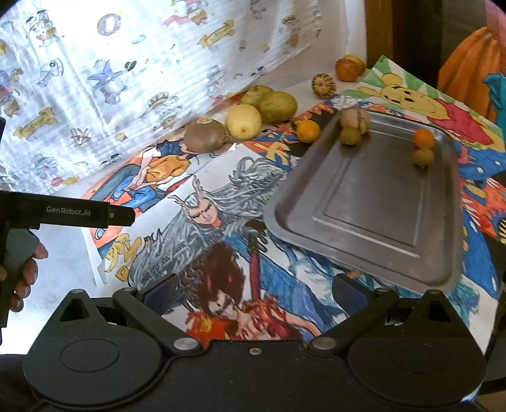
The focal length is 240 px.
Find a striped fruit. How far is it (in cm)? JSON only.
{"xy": [323, 84], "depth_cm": 38.6}
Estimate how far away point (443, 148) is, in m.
0.259
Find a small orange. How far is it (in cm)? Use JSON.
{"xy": [424, 138], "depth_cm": 25.7}
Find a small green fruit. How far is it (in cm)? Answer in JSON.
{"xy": [350, 135], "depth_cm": 29.1}
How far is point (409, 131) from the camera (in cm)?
30.5
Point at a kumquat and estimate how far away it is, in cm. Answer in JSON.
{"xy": [307, 131], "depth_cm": 30.0}
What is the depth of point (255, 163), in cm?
29.2
